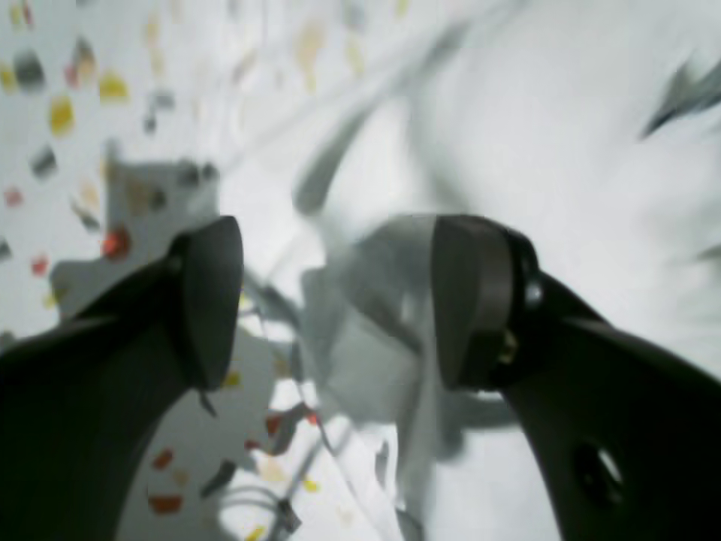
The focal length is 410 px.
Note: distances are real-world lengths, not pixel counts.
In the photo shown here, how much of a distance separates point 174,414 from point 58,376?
0.440 ft

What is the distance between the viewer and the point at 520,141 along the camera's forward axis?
18.2 centimetres

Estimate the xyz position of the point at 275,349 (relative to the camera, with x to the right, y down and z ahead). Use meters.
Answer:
(-0.037, 0.034, 0.176)

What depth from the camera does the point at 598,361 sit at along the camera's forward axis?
64mm

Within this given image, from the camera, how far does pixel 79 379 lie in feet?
0.190

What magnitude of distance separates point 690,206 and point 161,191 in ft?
0.764

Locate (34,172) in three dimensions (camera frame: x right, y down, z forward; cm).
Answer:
(-14.1, -4.2, 17.1)

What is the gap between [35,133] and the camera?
171 millimetres

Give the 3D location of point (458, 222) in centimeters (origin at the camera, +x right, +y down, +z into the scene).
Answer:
(2.2, -1.1, 9.3)

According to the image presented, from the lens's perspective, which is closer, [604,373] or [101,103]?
[604,373]

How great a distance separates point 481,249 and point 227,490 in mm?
160

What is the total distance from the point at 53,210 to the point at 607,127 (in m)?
0.245

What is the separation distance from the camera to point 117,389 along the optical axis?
6.6cm

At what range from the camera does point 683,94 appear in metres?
0.186

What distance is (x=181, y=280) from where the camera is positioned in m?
0.078

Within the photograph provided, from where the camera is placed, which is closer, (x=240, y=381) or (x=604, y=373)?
(x=604, y=373)

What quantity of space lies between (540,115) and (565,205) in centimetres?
4.1

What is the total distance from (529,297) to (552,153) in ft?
0.434

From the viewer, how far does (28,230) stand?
17.0 cm

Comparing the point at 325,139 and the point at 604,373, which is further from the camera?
the point at 325,139

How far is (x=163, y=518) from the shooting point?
17.3cm
